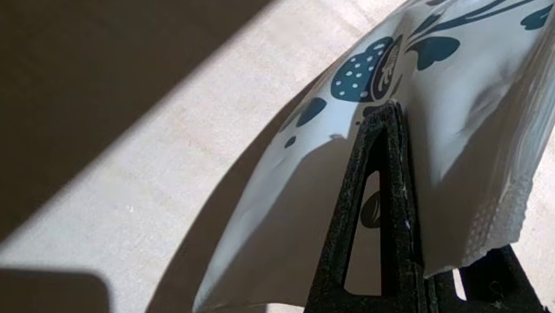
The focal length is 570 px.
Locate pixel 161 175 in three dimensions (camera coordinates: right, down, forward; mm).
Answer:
(-38, 6, 200)

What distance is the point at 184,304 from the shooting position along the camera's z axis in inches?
7.52

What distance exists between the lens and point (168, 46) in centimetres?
21.3

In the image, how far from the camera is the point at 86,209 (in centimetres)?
18.9

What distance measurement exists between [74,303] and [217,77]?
90mm

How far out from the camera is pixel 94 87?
20.0 cm

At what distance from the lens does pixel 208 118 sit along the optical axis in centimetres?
21.1

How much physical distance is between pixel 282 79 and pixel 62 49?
78mm

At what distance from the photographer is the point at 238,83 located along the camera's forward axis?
0.218 meters

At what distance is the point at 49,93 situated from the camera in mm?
195

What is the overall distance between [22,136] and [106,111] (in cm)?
2.6

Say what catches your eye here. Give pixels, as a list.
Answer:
- pouch (485,75)

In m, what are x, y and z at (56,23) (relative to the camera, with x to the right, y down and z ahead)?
(-0.073, -0.045, 0.202)

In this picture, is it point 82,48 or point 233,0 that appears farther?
point 233,0

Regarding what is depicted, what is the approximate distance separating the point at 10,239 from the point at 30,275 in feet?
0.040

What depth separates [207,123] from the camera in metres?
0.210
